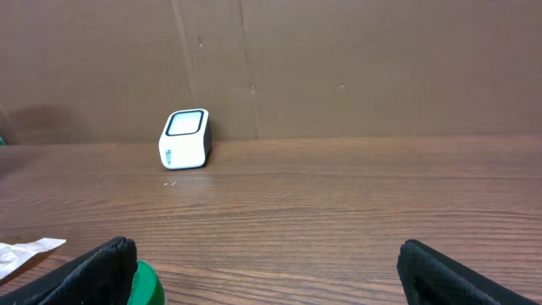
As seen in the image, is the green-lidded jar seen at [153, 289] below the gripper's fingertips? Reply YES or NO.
YES

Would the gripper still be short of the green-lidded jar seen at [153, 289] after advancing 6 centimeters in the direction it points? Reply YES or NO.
YES

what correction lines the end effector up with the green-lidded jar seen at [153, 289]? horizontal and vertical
9 centimeters left, 11 centimeters down

